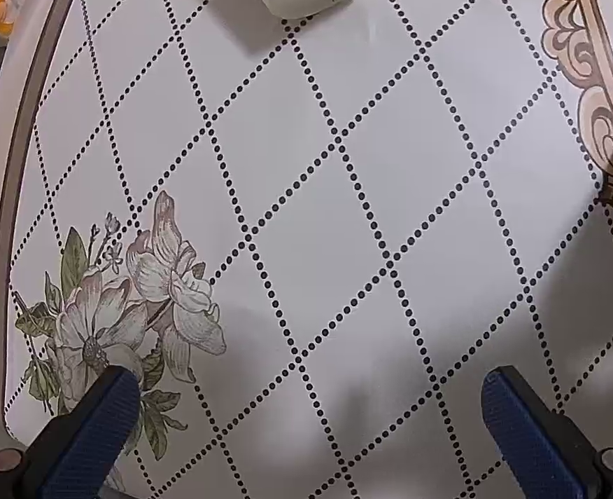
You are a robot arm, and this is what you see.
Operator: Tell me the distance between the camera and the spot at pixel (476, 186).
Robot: 0.19 metres
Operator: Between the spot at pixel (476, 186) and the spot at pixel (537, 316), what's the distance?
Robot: 0.07 metres
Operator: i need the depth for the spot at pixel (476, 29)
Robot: 0.18 metres
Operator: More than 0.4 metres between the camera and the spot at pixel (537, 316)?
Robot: no
